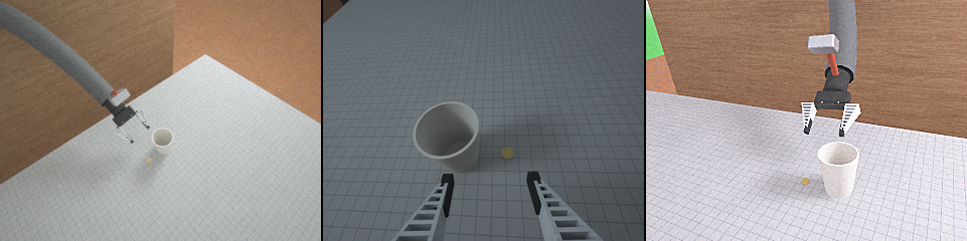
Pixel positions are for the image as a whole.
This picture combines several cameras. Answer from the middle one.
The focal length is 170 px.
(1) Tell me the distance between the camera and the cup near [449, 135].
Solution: 0.236 m
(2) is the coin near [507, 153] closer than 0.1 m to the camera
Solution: no
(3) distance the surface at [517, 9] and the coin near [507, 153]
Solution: 0.432 m
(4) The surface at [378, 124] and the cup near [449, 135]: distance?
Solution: 0.147 m
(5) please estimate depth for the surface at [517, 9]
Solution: 0.473 m
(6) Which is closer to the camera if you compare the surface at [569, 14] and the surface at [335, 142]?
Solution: the surface at [335, 142]
